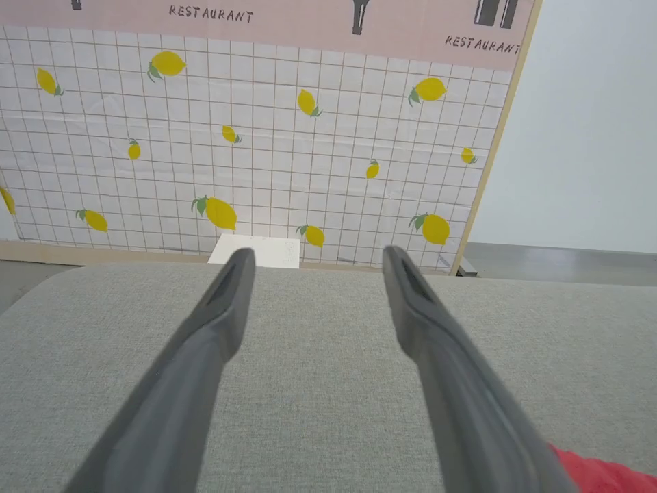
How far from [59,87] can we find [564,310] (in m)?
1.038

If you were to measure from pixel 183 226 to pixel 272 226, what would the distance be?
9.75 inches

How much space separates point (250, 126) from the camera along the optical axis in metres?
0.784

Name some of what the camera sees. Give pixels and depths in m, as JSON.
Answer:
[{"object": "lemon-patterned panel", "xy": [244, 136], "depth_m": 0.795}, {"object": "garment", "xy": [621, 476], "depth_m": 0.214}]

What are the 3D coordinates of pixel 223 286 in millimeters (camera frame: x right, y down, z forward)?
(-30, 11, 93)

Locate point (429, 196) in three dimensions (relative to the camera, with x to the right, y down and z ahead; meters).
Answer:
(0.267, -0.134, 0.910)

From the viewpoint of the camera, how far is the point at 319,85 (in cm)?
75.4

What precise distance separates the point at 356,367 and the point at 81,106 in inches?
33.87

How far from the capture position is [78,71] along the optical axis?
0.687m

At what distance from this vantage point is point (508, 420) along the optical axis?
0.067 meters

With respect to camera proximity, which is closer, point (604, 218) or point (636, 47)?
point (636, 47)

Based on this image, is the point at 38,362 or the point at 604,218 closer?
the point at 38,362

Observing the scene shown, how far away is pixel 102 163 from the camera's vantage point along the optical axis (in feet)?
2.617

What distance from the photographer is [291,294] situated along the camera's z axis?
0.373 meters

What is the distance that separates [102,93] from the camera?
71.5cm

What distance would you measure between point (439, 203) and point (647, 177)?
2.640 feet

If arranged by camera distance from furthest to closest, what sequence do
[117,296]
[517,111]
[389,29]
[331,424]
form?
1. [517,111]
2. [389,29]
3. [117,296]
4. [331,424]

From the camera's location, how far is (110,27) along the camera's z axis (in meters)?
0.652
